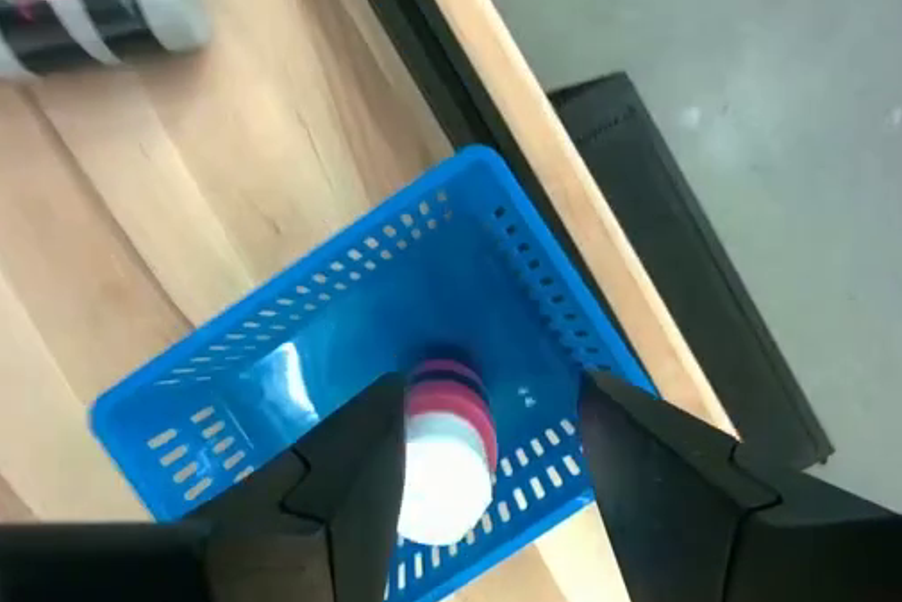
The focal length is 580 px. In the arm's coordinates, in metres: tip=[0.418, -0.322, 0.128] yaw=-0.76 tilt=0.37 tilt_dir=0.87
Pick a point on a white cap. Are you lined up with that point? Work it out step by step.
White cap: pixel (447, 493)
Spot straight below the gripper: (483, 353)
Offset right in the picture ~ -0.011 m
Offset up in the picture ~ -0.026 m
Picture right, in the arm's axes = (cos(yaw), sin(yaw)) = (cos(-0.76), sin(-0.76)) = (0.725, -0.689)
Picture up, in the arm's axes = (-sin(yaw), cos(yaw)) = (0.689, 0.725)
Move = offset right * picture right + offset up * picture up = -0.011 * (0.725, -0.689) + (-0.026) * (0.689, 0.725) = (-0.026, -0.011) m
Target = tip + move = (0.418, -0.322) + (-0.026, -0.011) = (0.392, -0.333) m
Distance to move = sqrt((-0.026)**2 + (-0.011)**2) = 0.028 m
Lined up (within 0.02 m)? 0.028 >= 0.02, so no
